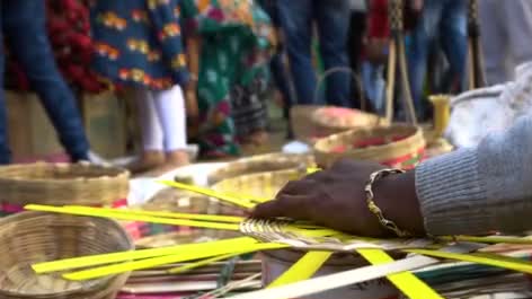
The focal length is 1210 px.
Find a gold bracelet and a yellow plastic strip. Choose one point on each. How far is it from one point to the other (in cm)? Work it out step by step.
Gold bracelet: at (377, 208), depth ≈ 135.7 cm
Yellow plastic strip: at (138, 255), depth ≈ 127.9 cm
Difference in the image plane ≈ 25.9 cm
Depth difference = 135.7 − 127.9 = 7.8 cm
Distance = √(difference in the image plane² + depth difference²) = √(25.9² + 7.8²) = 27.0 cm
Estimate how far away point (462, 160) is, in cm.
133.5
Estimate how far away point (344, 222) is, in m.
1.374
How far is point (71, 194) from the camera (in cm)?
212.6
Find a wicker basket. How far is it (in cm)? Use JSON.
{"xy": [373, 147], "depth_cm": 239.6}
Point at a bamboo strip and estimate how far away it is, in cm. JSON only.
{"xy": [296, 288], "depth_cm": 111.8}
